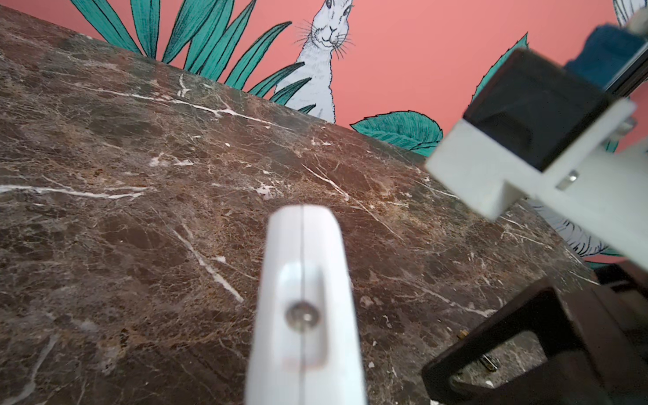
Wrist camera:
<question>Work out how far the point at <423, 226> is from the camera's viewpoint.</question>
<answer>45.2 centimetres.</answer>
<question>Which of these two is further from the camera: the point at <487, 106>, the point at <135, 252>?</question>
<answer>The point at <135, 252>.</answer>
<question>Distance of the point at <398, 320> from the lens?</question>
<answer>29.2 centimetres.</answer>
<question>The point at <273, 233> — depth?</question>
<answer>9.4 centimetres.</answer>
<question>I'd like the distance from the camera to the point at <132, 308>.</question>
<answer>19.1 centimetres.</answer>
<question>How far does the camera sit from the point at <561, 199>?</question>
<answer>9.1 centimetres.</answer>
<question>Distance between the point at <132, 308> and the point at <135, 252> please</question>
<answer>4.4 centimetres.</answer>
